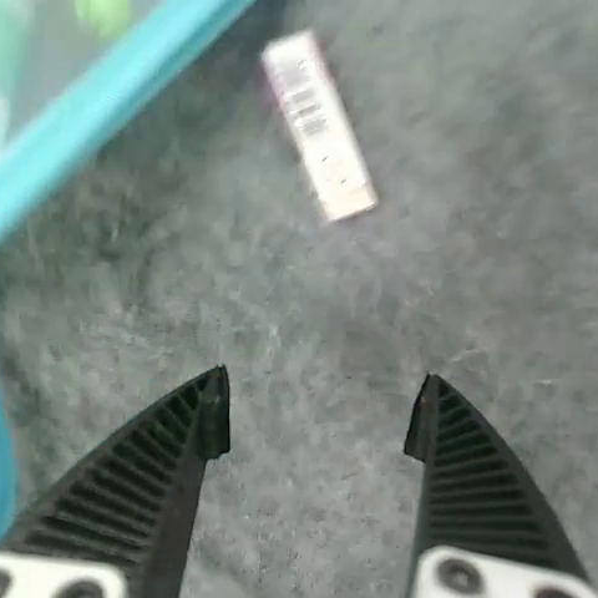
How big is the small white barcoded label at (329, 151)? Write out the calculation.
Real span ≈ 6.2 cm
Edge pixels: (283, 38), (355, 213)
Span in pixels = √((355 - 283)² + (213 - 38)²) = 189 px
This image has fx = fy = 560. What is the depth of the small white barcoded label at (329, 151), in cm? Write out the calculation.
Depth = focal length · real span / span in pixels = 560 · 6.2 / 189 = 18.4 cm
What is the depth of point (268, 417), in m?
0.198
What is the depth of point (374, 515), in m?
0.204
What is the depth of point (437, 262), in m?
0.206
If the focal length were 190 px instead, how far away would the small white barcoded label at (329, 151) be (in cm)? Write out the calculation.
Depth = focal length · real span / span in pixels = 190 · 6.2 / 189 = 6.2 cm
